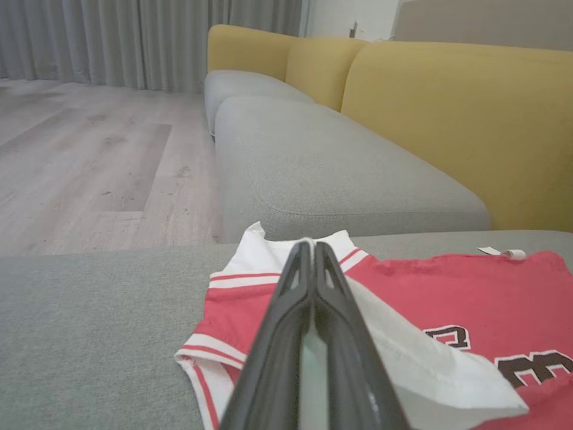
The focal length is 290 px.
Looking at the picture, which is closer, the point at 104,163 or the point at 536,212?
the point at 536,212

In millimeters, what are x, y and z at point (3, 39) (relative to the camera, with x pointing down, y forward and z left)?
(-1596, 2721, 2562)

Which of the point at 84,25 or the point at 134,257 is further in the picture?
the point at 84,25

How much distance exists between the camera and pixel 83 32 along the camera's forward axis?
2833 mm

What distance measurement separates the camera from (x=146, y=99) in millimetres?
2689

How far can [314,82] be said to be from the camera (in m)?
1.808

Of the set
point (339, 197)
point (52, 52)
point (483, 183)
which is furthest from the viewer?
point (52, 52)

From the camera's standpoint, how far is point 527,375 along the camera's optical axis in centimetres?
18.9

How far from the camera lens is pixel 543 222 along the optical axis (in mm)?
585

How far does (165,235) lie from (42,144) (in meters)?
1.070

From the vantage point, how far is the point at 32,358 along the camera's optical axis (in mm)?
184

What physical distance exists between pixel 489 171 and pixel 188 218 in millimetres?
925

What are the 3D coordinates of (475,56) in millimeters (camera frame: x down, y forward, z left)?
(-432, 751, -511)

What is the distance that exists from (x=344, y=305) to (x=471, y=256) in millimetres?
316

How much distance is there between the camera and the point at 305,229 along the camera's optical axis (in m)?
0.485

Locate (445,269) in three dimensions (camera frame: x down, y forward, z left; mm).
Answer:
(58, 294, -169)

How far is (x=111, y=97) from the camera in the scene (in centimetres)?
257.8

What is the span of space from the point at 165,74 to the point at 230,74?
4.910ft

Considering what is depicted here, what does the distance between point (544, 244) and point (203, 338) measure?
0.510 meters

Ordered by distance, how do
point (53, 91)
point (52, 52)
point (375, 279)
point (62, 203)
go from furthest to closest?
point (52, 52), point (53, 91), point (62, 203), point (375, 279)

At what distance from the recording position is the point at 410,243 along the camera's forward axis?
1.229ft

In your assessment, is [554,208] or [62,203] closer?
[554,208]

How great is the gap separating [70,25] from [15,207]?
269.8 cm
